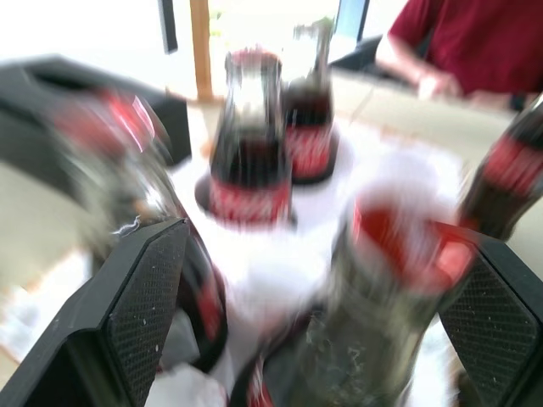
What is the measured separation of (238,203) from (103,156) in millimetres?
92

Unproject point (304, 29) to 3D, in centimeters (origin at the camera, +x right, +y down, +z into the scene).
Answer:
(2.3, -11.7, 22.0)

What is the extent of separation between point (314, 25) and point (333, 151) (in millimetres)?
97

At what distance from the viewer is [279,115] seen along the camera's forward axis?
7.26 inches

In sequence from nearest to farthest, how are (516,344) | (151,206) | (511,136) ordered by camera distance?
1. (516,344)
2. (151,206)
3. (511,136)

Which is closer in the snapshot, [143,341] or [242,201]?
[143,341]

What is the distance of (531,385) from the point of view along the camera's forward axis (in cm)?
6.1

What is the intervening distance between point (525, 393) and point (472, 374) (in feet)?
0.045

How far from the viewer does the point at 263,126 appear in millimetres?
177

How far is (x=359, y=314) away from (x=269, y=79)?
129mm

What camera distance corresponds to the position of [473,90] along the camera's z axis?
84.7 cm

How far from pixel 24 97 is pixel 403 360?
1.195 ft

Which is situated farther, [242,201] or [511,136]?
[511,136]

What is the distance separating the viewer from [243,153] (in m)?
0.180

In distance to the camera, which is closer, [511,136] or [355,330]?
[355,330]

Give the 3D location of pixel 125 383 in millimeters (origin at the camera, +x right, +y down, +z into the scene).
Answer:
(-27, 33, 62)

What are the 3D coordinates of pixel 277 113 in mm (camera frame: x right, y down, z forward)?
(4, -50, 181)

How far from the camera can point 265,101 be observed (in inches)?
6.80

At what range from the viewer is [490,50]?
0.812 metres

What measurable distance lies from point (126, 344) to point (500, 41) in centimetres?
103.6

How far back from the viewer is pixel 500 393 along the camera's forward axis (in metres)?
0.067

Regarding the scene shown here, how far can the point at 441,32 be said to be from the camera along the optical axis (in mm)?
853

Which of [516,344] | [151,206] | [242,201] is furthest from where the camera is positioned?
[242,201]
